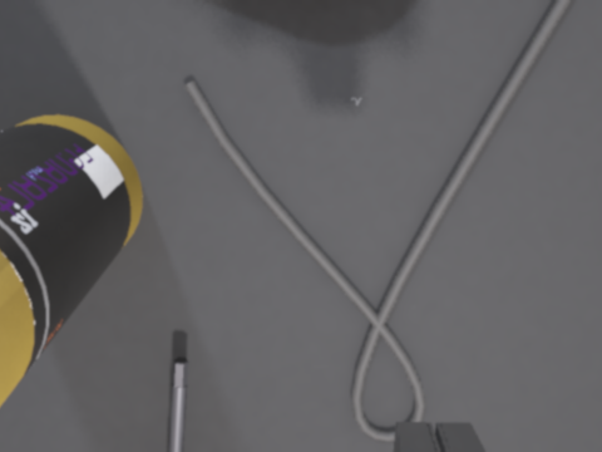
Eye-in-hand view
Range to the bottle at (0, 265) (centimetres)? 13.4
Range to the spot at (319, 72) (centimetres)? 21.4
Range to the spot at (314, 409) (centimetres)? 25.7
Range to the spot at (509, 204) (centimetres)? 22.7
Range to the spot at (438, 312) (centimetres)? 24.1
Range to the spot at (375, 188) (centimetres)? 22.6
